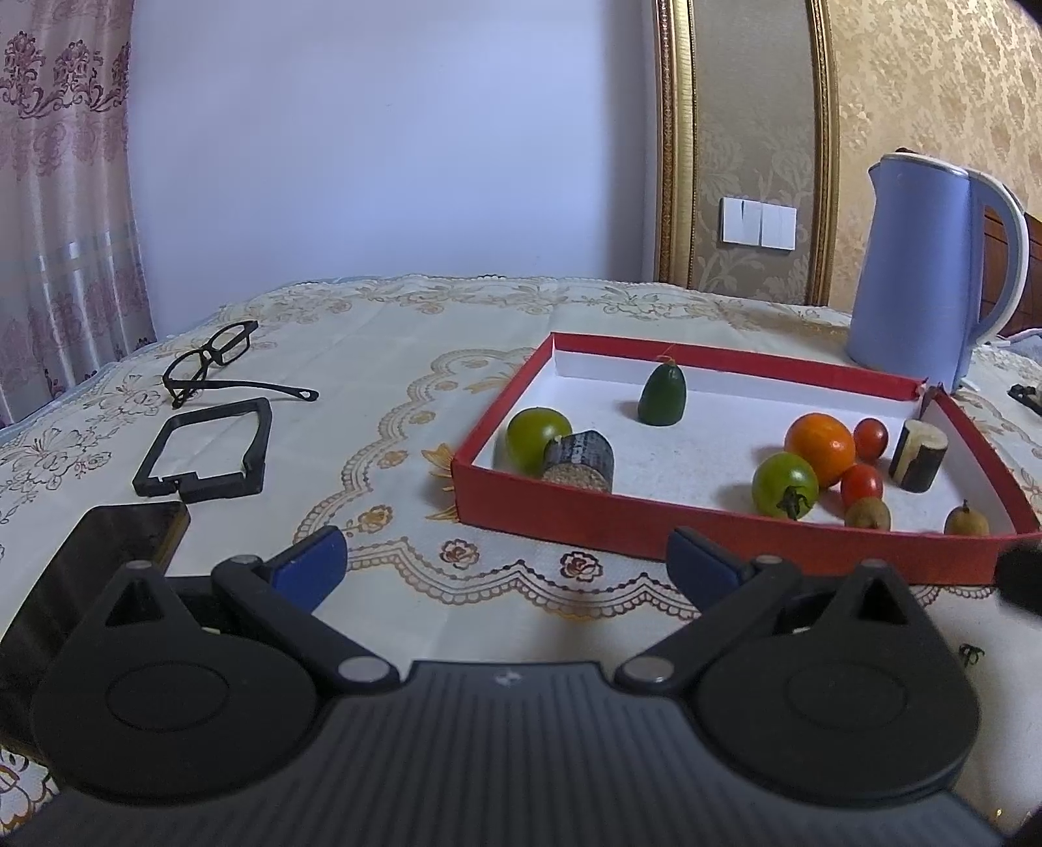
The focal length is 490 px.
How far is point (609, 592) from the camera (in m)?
0.18
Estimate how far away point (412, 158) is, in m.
0.87
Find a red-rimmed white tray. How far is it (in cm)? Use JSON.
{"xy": [685, 474], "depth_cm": 25.0}
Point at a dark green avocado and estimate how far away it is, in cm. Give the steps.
Pixel: (663, 395)
Endpoints: (656, 425), (672, 361)
Size in pixels = √((672 - 656)² + (425 - 361)²) = 66 px
Physical size ≈ 4.1 cm
Depth = focal length × physical size / size in pixels = 490 × 4.1 / 66 = 30.4 cm
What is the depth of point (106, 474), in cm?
24.9
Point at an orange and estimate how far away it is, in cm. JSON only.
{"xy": [819, 439], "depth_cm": 22.2}
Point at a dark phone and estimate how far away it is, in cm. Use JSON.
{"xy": [110, 536], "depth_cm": 18.6}
